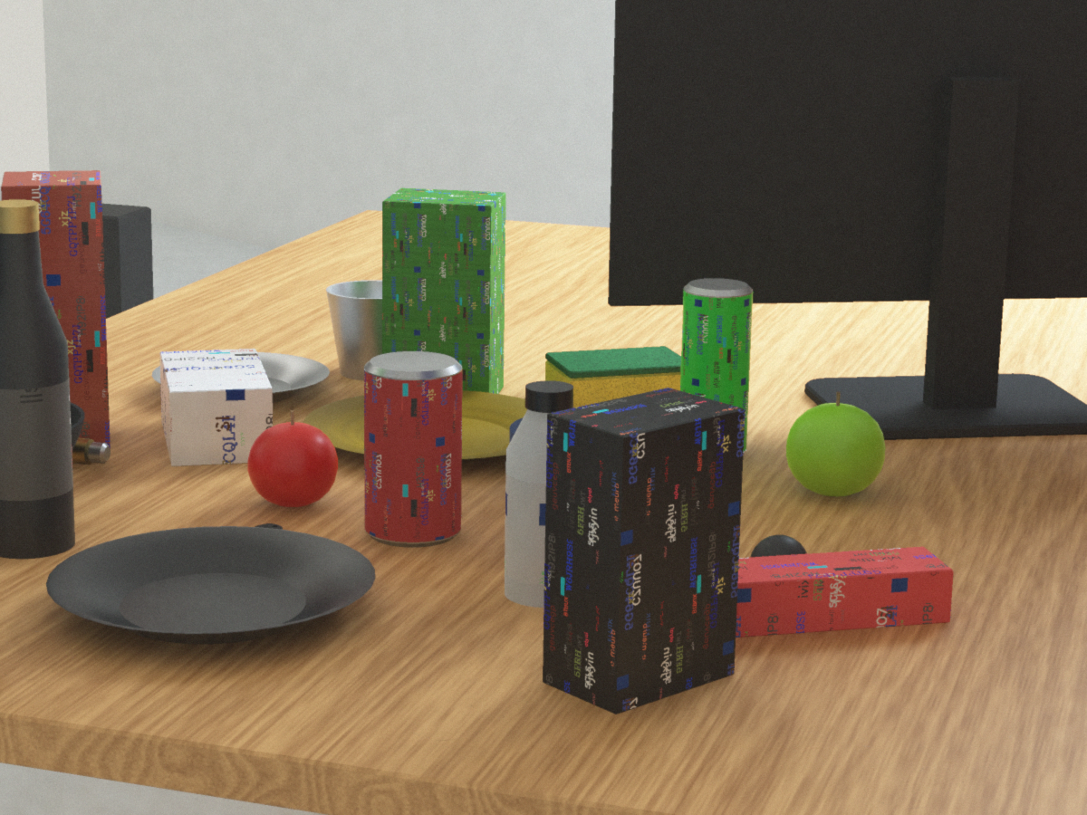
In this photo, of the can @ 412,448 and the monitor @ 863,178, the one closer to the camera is the can.
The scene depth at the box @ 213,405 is 6 feet.
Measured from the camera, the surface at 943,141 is 6 feet away.
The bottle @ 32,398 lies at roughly 5 feet from the camera.
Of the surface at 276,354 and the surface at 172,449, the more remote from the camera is the surface at 276,354.
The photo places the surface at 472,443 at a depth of 6 feet.
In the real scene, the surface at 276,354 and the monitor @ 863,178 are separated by 2 feet, point to point.
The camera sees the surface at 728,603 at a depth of 4 feet.
